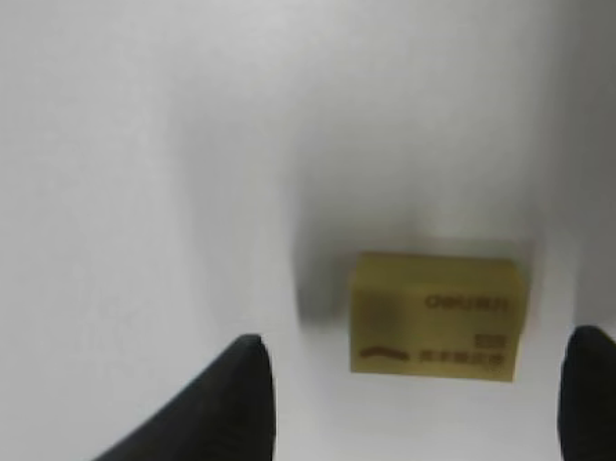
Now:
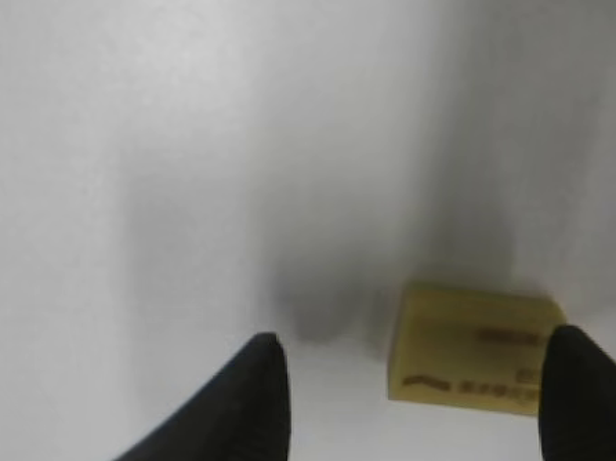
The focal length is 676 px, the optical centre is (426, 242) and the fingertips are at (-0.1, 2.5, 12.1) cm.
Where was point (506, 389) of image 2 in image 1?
[467, 356]
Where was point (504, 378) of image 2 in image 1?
[464, 345]
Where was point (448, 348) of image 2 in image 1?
[397, 319]
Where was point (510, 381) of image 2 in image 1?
[470, 347]
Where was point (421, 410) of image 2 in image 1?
[382, 379]
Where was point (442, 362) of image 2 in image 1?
[398, 332]
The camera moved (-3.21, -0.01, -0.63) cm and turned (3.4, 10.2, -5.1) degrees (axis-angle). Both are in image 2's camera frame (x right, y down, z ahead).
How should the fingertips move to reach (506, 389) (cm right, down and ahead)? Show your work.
In image 1: (467, 356)
Lens distortion: small
Corrected for the turn = (467, 356) rotated by (-3.4, -10.2, 5.1) degrees = (334, 396)
Shift in x = 334 - 506 = -172 px
Pixels from centre = 334 - 426 = -92 px
Depth = (focal length · move right - pixels from centre · move ahead) / shift = (676 · (-3.21) - (-92) · (-0.63)) / (-172) = (-2169.96 - 57.96) / (-172) = -2227.92 / (-172) = 13.0 cm
Right of the camera = (x - centre x) · depth / focal length = (506 - 426) · 13.0 / 676 = 1.5 cm
Down from the camera = (y - centre y) · depth / focal length = (389 - 242) · 13.0 / 676 = 2.8 cm
From the fingertips = (right, down, depth) - fingertips = (1.5, 2.8, 13.0) - (-0.1, 2.5, 12.1) = (1.6, 0.3, 0.9) cm
Would the fingertips close on that exact spot? maybe
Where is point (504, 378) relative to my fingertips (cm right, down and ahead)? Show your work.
In image 1: (464, 345)
Lens distortion: small
Corrected for the turn = (464, 345) rotated by (-3.4, -10.2, 5.1) degrees = (332, 385)
Shift in x = 332 - 504 = -172 px
Pixels from centre = 332 - 426 = -94 px
Depth = (focal length · move right - pixels from centre · move ahead) / shift = (676 · (-3.21) - (-94) · (-0.63)) / (-172) = (-2169.96 - 59.22) / (-172) = -2229.18 / (-172) = 13.0 cm
Right of the camera = (x - centre x) · depth / focal length = (504 - 426) · 13.0 / 676 = 1.5 cm
Down from the camera = (y - centre y) · depth / focal length = (378 - 242) · 13.0 / 676 = 2.6 cm
From the fingertips = (right, down, depth) - fingertips = (1.5, 2.6, 13.0) - (-0.1, 2.5, 12.1) = (1.6, 0.1, 0.9) cm
Would the fingertips close on that exact spot? maybe
